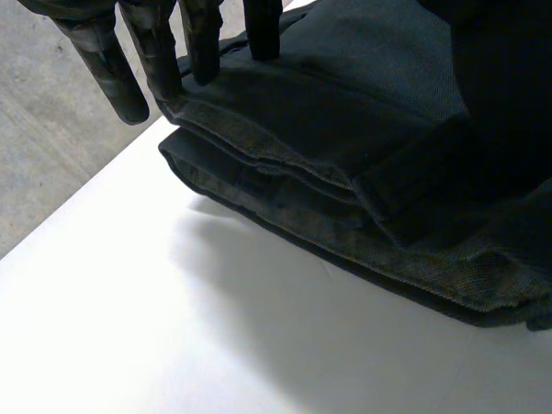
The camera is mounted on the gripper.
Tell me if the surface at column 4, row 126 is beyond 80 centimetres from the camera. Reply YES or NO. NO
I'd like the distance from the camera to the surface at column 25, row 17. Approx. 45.6 centimetres
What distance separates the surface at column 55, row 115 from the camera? Approx. 48.9 centimetres
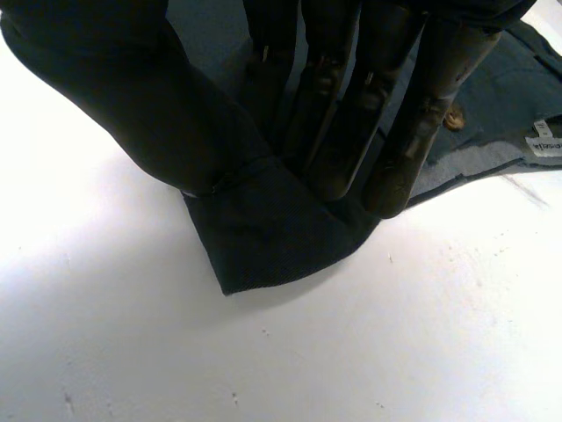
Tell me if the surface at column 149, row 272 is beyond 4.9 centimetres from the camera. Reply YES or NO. YES
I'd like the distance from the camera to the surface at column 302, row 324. Approx. 12.5 centimetres
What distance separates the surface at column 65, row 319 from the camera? Approx. 10.1 centimetres
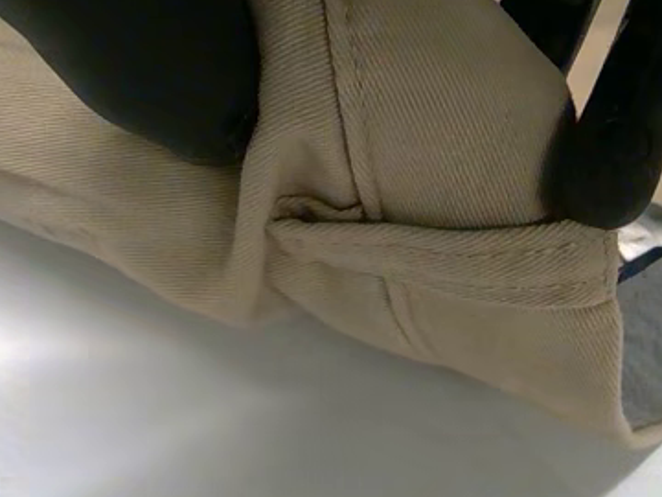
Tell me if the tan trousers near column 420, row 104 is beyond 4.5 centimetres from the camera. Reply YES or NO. YES
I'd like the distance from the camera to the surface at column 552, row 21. Approx. 12.6 centimetres
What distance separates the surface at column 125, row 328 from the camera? Approx. 17.0 centimetres
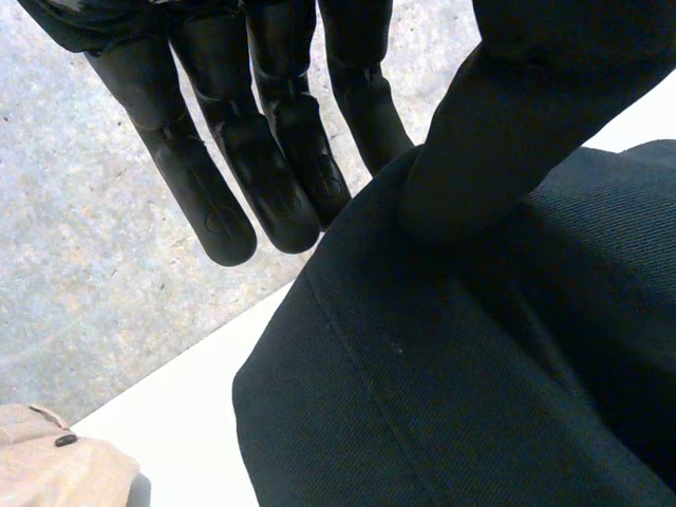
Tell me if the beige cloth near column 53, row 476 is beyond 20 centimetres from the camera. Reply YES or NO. YES
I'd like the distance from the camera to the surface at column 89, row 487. Approx. 29.2 centimetres
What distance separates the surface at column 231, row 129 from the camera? Approx. 12.6 centimetres
